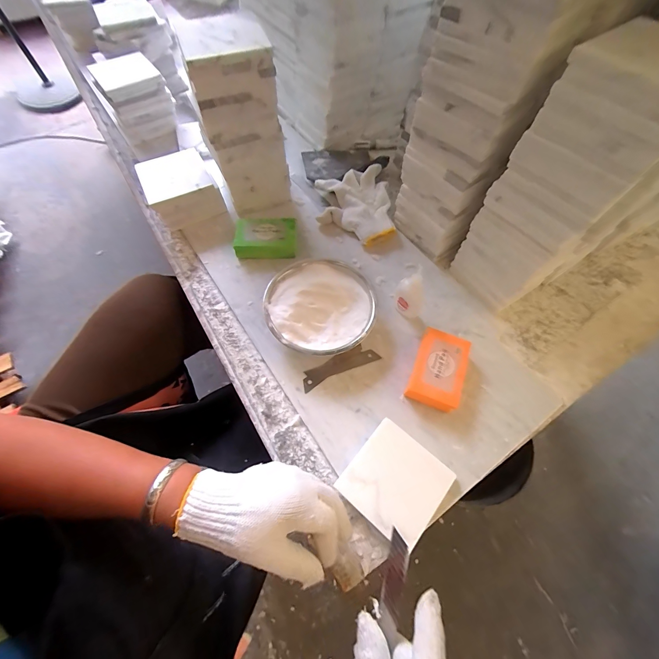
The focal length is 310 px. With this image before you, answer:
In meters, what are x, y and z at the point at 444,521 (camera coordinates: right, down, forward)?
(0.406, 0.677, 1.109)

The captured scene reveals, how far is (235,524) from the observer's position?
258 mm

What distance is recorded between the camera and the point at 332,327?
0.431 m

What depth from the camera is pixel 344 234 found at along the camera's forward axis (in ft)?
1.755

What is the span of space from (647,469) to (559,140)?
1.554 m

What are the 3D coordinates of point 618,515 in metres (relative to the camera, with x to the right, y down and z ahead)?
(1.018, 0.654, 1.105)

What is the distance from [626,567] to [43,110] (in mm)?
3505

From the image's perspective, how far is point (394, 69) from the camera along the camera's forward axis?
1.932ft

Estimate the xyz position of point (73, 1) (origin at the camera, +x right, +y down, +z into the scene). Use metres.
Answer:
(-0.576, -0.739, 0.707)

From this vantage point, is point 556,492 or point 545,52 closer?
point 545,52

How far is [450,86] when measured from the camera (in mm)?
332

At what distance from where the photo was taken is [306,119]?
66.2cm

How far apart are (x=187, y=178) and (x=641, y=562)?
1.699 m

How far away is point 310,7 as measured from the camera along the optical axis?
1.691ft

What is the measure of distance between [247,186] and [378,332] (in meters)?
0.321

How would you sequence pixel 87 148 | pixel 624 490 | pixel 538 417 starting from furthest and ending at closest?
pixel 87 148 → pixel 624 490 → pixel 538 417

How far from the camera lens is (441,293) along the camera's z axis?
0.477 metres

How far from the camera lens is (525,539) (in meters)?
1.036

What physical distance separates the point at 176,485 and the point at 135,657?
0.132 meters

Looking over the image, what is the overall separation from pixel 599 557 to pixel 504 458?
3.700 feet

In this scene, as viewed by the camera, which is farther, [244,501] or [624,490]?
[624,490]

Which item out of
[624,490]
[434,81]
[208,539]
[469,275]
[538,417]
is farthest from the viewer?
[624,490]
